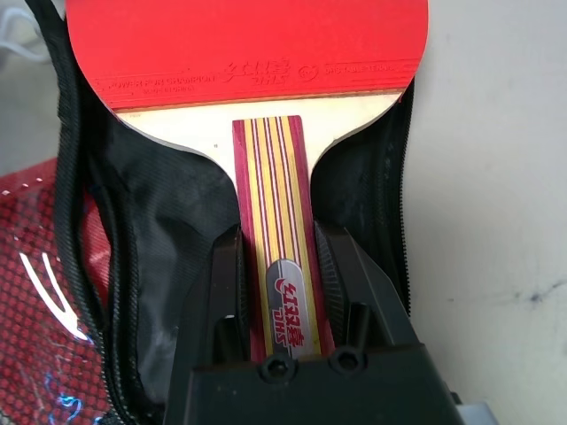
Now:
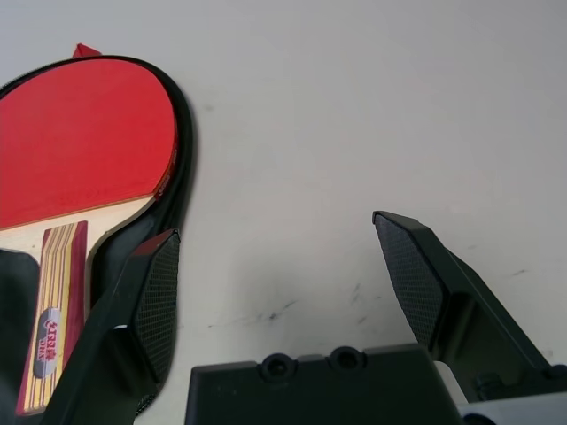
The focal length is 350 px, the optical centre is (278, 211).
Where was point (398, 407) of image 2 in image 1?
on the gripper
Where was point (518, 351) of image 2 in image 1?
on the gripper
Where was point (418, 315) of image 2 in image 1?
on the gripper
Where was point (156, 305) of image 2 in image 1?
on the gripper
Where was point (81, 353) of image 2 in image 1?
on the gripper
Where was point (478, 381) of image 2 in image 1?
on the gripper
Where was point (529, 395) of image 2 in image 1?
on the gripper
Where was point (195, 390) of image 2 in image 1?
on the gripper
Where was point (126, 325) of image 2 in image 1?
on the gripper
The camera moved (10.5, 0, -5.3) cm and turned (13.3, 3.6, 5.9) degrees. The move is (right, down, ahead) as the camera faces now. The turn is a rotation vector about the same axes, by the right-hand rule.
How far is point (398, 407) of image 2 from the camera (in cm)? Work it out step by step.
Same point in image 1: it moves with the camera, so can't triangulate
Depth by eye ≈ 5.8 cm
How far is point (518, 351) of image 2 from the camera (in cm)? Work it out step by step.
Same point in image 1: it moves with the camera, so can't triangulate
Depth by eye ≈ 6.9 cm
